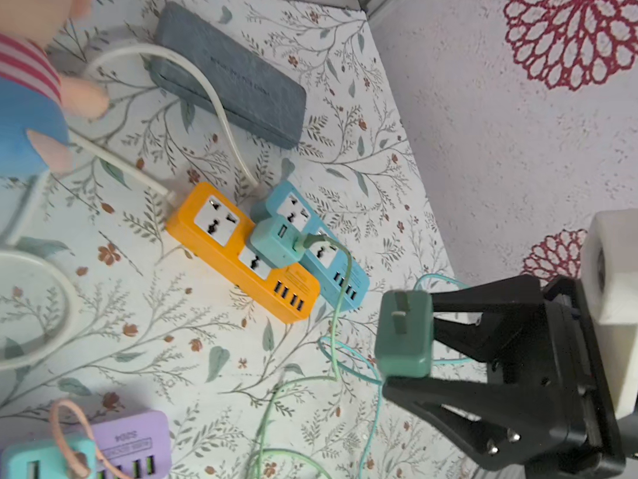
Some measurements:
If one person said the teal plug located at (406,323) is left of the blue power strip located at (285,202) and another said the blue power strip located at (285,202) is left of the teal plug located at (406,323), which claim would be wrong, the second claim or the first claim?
the first claim

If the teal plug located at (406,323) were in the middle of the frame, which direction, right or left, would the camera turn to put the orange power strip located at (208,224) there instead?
left

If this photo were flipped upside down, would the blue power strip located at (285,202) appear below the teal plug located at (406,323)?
yes

